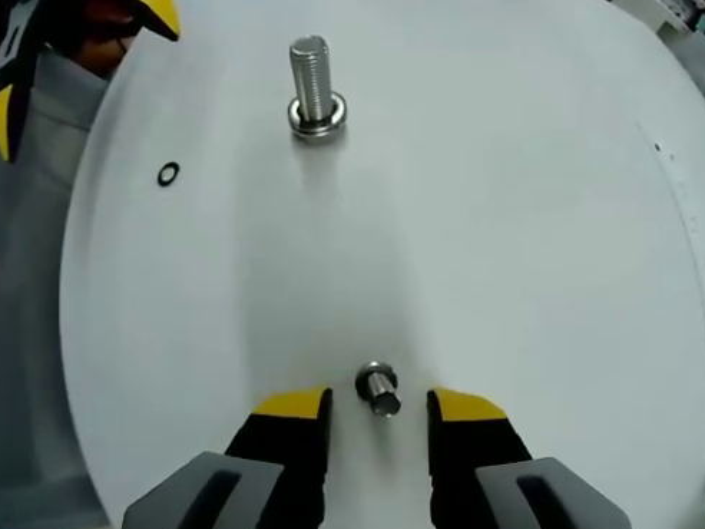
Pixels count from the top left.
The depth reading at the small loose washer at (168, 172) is 17.5 centimetres.
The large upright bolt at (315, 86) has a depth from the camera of 13.7 centimetres.
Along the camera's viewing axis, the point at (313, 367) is 14.5 centimetres out.
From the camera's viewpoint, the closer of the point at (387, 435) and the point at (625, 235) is the point at (387, 435).
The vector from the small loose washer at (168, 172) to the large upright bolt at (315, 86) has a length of 11.8 centimetres.
